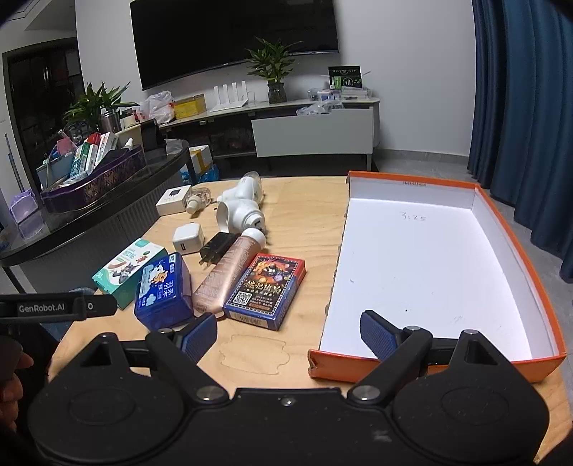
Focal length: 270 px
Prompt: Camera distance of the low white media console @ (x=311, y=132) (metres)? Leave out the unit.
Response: 1.226

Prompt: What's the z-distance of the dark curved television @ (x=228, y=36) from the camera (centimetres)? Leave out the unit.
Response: 125.8

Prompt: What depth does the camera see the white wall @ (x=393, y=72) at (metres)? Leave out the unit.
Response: 1.304

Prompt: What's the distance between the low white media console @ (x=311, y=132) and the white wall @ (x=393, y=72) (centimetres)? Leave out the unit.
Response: 76.7

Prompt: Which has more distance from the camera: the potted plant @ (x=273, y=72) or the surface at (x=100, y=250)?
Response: potted plant @ (x=273, y=72)

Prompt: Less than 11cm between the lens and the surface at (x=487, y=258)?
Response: no

